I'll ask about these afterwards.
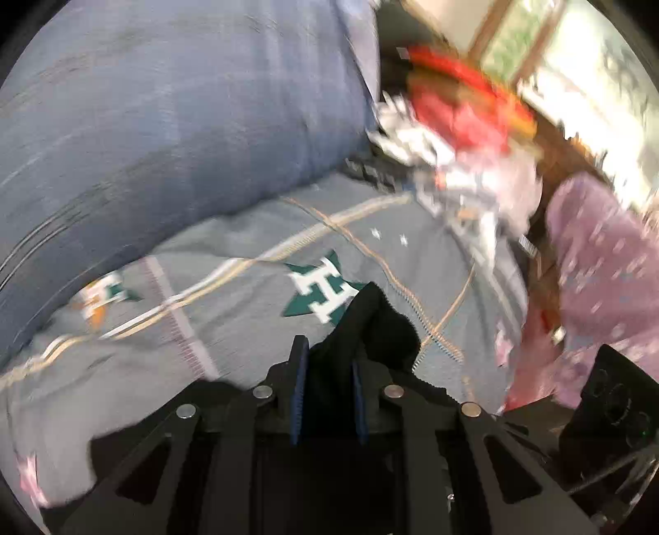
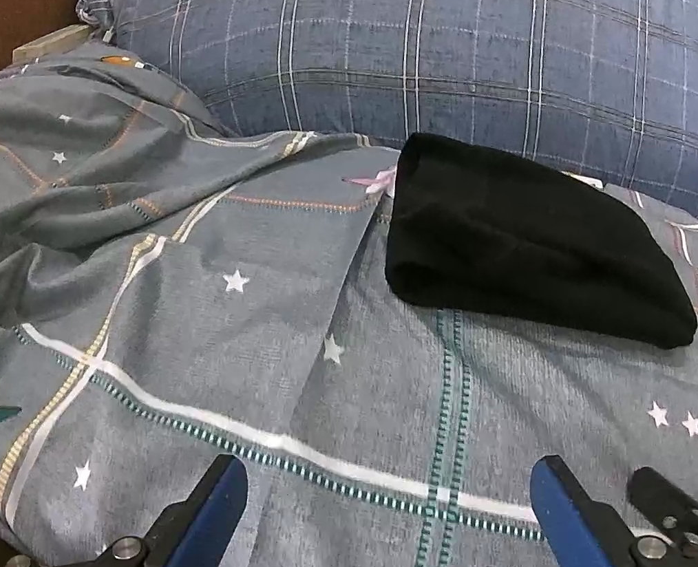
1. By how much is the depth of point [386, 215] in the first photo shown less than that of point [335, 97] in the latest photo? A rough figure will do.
4 inches
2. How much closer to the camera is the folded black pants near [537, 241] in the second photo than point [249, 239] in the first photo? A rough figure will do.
3 inches
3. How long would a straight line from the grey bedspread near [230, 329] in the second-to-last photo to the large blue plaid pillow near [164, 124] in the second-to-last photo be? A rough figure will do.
About 9 inches
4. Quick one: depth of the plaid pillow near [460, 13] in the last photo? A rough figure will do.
About 17 inches
